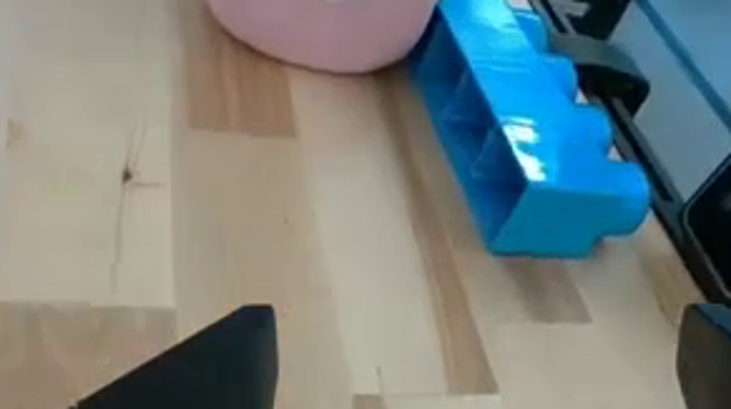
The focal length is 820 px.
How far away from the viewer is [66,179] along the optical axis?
236 mm

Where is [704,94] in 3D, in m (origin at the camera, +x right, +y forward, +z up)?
(1.012, 2.359, 0.329)

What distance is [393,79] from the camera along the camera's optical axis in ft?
1.067

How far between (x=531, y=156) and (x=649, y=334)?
7.1 cm

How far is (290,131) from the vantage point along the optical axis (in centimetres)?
28.2

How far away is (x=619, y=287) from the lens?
10.90 inches

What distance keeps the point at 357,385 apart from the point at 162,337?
0.051 meters

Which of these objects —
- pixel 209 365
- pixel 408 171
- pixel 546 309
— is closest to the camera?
pixel 209 365

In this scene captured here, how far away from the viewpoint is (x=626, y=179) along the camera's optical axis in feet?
0.896

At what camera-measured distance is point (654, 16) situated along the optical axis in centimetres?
265.5

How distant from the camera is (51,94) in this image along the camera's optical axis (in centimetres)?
26.0

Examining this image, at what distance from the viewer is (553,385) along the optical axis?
9.24 inches

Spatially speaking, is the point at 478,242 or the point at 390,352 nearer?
the point at 390,352

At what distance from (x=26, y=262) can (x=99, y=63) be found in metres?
0.090

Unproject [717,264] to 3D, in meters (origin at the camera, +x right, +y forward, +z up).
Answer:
(0.125, 0.280, -0.021)

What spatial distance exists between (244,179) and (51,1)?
0.340ft

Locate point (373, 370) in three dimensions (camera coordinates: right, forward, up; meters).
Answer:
(0.002, 0.220, -0.045)

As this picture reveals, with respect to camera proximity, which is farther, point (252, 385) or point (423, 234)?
point (423, 234)

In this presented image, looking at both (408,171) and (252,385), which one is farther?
(408,171)

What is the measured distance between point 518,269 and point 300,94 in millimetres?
102

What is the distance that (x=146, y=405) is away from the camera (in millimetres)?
75

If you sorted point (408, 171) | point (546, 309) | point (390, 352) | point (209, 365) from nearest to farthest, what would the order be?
point (209, 365) → point (390, 352) → point (546, 309) → point (408, 171)

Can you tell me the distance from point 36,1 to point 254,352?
0.785 ft
